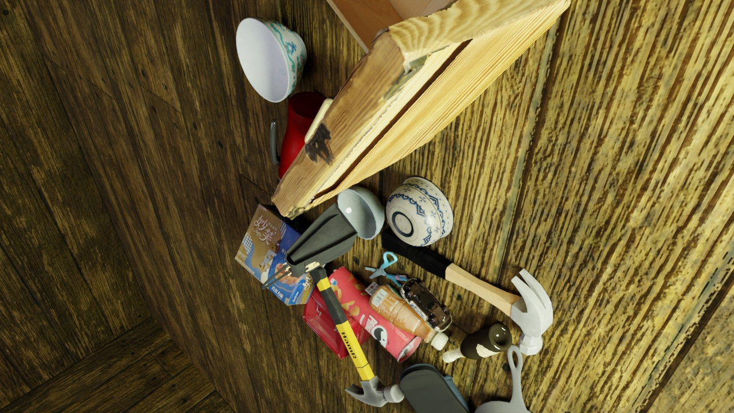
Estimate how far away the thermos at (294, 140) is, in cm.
98.4
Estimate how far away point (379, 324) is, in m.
1.082
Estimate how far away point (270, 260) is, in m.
1.181
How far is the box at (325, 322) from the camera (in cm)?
123.3
